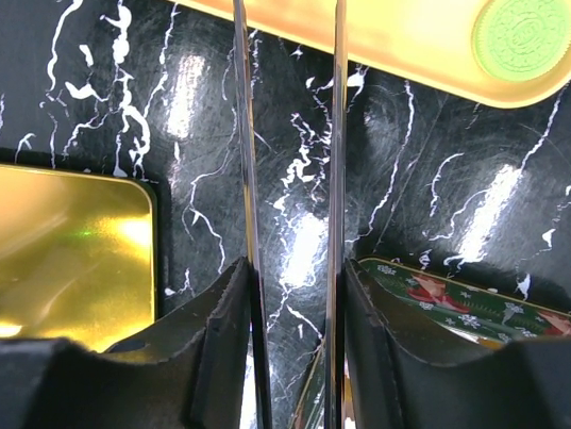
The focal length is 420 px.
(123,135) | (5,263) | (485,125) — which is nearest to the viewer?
(485,125)

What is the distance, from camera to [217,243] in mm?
262

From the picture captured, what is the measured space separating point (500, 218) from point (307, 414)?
16.4 cm

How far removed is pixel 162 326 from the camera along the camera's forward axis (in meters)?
0.088

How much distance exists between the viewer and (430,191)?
237 mm

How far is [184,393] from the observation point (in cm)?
6.3

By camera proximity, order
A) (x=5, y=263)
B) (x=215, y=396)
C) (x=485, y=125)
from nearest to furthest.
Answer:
(x=215, y=396) < (x=485, y=125) < (x=5, y=263)

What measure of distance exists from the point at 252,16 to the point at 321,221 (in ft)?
0.388

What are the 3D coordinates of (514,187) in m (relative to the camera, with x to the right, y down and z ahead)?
(0.130, -0.015, 0.231)

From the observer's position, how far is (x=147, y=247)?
0.264 meters

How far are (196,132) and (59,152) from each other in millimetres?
85

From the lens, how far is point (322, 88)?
0.223m

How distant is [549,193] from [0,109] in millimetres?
320

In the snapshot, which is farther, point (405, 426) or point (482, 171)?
point (482, 171)

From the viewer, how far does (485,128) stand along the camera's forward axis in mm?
222

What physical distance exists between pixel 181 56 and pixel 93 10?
5.1cm

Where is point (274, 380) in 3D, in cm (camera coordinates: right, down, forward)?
(-0.7, 11.7, 29.5)

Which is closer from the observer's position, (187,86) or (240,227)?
(187,86)

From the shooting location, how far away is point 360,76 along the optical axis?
0.219 m

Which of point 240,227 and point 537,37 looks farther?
point 240,227

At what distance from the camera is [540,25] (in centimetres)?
19.3

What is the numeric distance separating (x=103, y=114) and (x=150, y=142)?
0.030 meters

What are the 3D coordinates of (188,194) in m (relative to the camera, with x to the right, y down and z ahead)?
(-0.058, -0.012, 0.252)
